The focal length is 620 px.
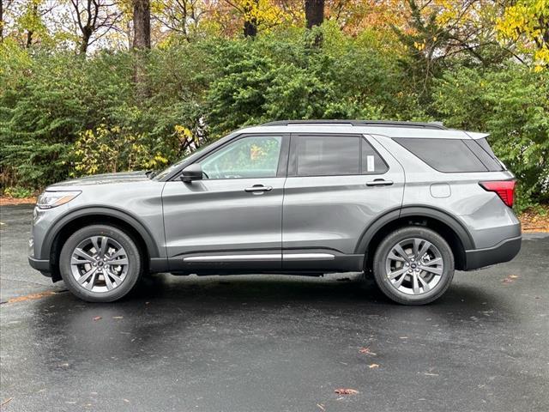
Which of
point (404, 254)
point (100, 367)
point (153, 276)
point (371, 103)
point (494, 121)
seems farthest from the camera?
point (371, 103)

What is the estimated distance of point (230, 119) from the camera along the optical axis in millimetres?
13492

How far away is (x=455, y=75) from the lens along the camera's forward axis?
43.4 ft

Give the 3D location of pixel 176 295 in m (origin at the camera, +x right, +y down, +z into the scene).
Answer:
(-1.04, 0.95, 6.55)

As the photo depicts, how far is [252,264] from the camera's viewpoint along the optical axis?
19.8ft

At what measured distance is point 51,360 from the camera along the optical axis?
4637mm

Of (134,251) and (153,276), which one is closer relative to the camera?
(134,251)

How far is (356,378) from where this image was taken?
4.24 m

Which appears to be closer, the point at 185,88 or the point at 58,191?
the point at 58,191

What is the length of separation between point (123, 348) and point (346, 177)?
104 inches

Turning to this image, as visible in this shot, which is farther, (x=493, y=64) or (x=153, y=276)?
(x=493, y=64)

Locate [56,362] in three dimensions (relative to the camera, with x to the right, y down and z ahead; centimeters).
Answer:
(-162, 116, 460)

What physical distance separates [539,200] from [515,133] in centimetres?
155

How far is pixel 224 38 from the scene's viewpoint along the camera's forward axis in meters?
15.0

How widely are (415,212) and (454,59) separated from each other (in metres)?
9.70

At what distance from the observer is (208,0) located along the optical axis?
38.5 meters

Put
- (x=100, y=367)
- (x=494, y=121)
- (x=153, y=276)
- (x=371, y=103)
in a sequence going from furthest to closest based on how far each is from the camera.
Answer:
(x=371, y=103)
(x=494, y=121)
(x=153, y=276)
(x=100, y=367)

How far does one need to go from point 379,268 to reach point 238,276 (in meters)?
2.05

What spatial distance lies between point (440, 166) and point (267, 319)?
2280 millimetres

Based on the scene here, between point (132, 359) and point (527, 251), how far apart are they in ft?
20.2

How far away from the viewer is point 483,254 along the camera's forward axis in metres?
6.02

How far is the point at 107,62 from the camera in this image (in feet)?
54.5

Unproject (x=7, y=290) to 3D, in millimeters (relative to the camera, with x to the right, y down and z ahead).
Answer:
(-2927, 926, 6777)
